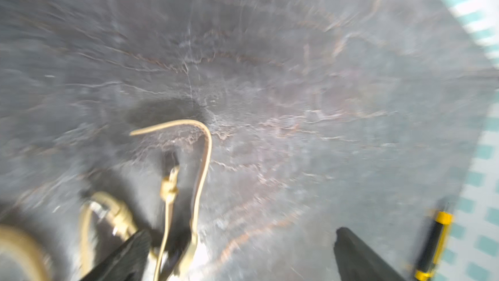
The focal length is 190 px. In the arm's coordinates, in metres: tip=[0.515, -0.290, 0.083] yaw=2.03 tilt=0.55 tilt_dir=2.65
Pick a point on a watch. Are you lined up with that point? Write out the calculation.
Watch: at (209, 150)
Going straight down, the gripper lands at: (206, 190)
Error right in the picture ≈ 0.003 m
Error up in the picture ≈ 0.030 m
Picture right, in the arm's axes = (cos(yaw), sin(yaw)) = (cos(2.03), sin(2.03)) = (-0.443, 0.896)
Picture up, in the arm's axes = (-sin(yaw), cos(yaw)) = (-0.896, -0.443)
Move = error right × picture right + error up × picture up = 0.003 × (-0.443, 0.896) + 0.030 × (-0.896, -0.443) = (-0.028, -0.011) m
Goal = tip + move = (0.515, -0.290) + (-0.028, -0.011) = (0.487, -0.301) m
Length of the move = √((-0.028)² + (-0.011)²) = 0.030 m
Lined up (within 0.02 m)? 0.030 ≥ 0.02, so no
